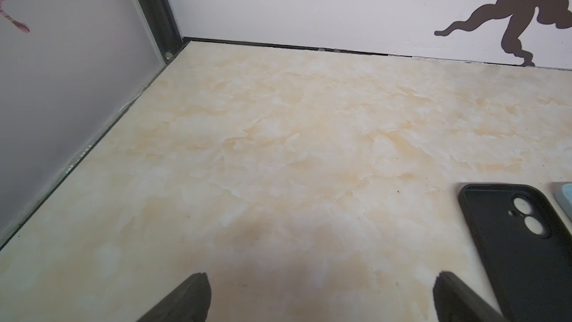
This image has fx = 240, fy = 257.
Query: Test item: indicate whether the phone case at (552, 296) is located left or right of the gripper.
Result: Right.
Query: how far is the phone case at (552, 296) in front of gripper along the direction its pointing
Result: 40 millimetres.
